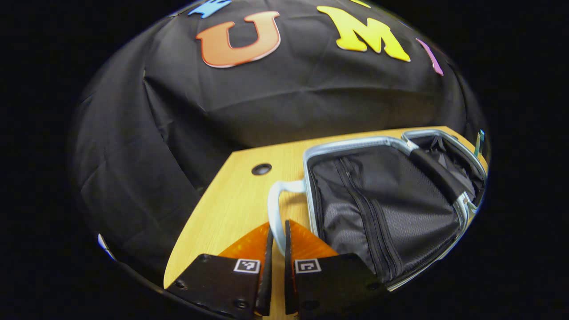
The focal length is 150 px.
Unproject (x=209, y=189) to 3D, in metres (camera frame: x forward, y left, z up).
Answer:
(0.276, 0.165, -0.069)

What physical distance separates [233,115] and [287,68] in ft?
0.754

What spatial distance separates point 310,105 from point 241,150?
0.925 ft

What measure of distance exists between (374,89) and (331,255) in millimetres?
499

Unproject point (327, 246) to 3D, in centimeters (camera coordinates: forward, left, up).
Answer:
(8.2, -3.2, -7.1)

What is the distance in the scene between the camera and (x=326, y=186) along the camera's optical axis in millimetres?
192

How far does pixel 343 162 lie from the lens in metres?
0.228

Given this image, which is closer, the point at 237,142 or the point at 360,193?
the point at 360,193

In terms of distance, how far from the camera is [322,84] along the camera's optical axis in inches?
13.37

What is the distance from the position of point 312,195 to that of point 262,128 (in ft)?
1.037

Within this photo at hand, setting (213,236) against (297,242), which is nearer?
(297,242)

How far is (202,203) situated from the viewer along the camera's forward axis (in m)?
0.234

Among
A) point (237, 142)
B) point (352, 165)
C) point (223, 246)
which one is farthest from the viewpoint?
point (237, 142)

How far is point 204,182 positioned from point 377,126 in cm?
72.3

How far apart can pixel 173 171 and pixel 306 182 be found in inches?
18.52

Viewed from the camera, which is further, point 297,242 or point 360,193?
point 360,193

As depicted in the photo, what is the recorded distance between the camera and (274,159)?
14.01 inches

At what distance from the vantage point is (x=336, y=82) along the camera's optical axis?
33.2 centimetres

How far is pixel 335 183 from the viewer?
0.194 m

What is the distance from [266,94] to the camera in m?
0.361

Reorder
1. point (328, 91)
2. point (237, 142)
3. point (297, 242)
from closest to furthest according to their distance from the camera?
point (297, 242), point (328, 91), point (237, 142)

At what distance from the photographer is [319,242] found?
3.57 inches

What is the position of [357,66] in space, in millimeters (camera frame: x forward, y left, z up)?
(290, -227, 334)
